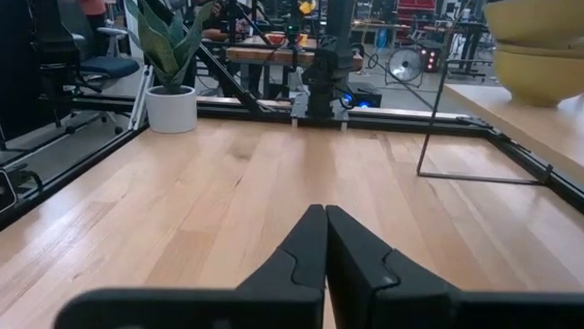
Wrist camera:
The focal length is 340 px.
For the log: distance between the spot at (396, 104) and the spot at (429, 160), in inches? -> 119.1 in
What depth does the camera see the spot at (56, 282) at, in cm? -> I'd say 32.3 cm.
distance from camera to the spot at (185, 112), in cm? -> Approximately 67.0 cm.
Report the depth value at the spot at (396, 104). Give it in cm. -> Estimated at 347.7 cm.
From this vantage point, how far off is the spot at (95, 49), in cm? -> The spot at (95, 49) sits about 261.9 cm away.
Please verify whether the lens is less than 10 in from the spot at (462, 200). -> no
